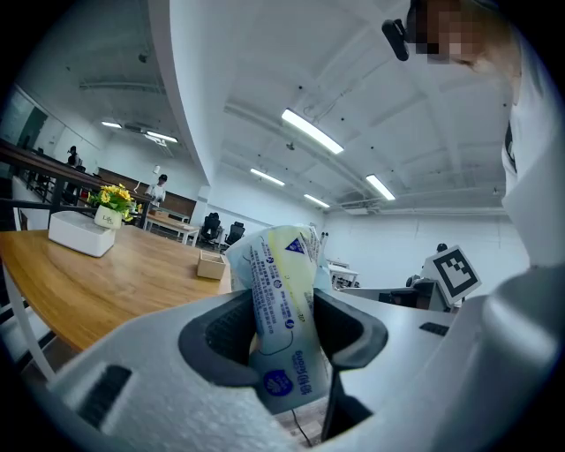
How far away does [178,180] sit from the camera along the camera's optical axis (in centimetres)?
441.1

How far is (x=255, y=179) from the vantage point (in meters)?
5.572

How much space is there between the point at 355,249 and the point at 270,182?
14.948 ft

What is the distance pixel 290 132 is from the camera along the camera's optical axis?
289.4 centimetres

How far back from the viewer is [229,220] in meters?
5.332

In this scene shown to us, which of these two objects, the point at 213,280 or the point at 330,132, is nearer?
the point at 213,280

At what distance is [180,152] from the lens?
4262 mm

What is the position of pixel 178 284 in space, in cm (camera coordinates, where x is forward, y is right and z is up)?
(39.3, -37.8, -21.7)

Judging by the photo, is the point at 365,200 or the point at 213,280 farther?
the point at 365,200

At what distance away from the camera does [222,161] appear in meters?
4.658

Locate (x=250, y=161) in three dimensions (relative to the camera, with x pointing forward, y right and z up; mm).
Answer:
(4280, -1099, 2183)

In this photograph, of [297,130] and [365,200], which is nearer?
[297,130]

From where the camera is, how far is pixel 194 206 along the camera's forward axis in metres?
4.794

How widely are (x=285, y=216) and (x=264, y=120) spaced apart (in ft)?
13.728

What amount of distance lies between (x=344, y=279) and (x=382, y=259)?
1649 millimetres

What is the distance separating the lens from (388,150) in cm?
254.0

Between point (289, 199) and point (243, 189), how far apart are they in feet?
7.120

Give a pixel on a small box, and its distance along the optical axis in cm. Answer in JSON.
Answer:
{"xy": [210, 266], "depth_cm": 54.1}

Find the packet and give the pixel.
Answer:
(282, 308)
